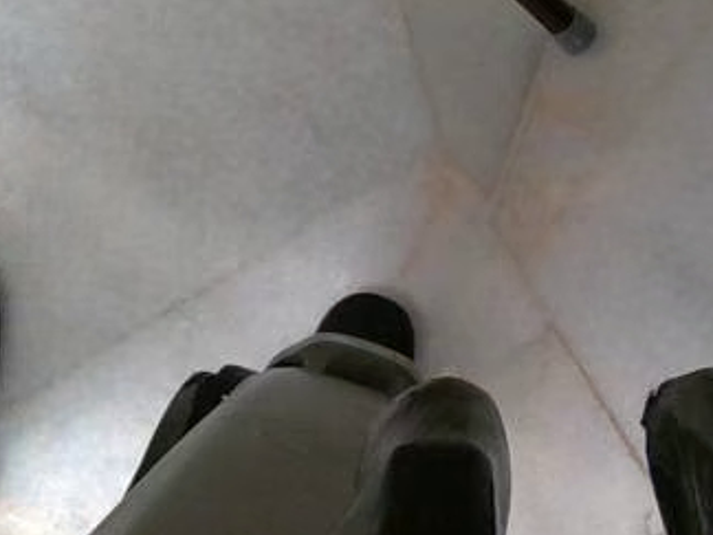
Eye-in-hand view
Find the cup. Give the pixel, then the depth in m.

I don't see any cup in this image.

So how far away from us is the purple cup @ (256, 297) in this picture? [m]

The camera can't see the purple cup from here.

Where in the image do you see a pale marble floor, and how far from the camera (in m)?

(141, 64), 0.632 m

